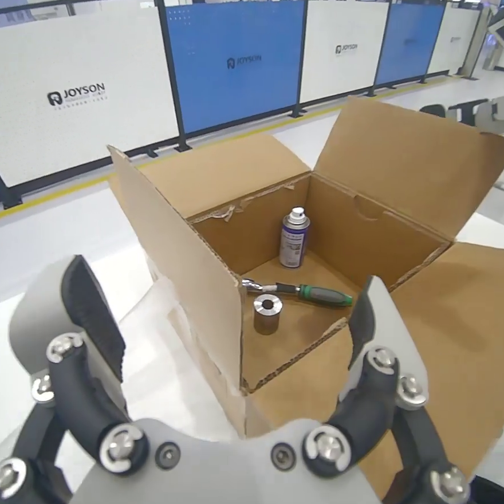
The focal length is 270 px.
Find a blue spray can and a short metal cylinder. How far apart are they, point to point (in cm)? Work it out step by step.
Blue spray can: at (294, 232), depth: about 44.2 cm
Short metal cylinder: at (268, 306), depth: about 39.6 cm
Offset across the image: about 12.2 cm
Depth offset = 44.2 - 39.6 = 4.6 cm
Straight-line distance = sqrt(offset across the image^2 + depth offset^2) = sqrt(12.2^2 + 4.6^2) = 13.0 cm
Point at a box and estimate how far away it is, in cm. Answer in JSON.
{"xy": [396, 180], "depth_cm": 35.6}
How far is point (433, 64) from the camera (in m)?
4.08
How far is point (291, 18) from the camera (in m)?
2.42
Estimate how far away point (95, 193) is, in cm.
200.8
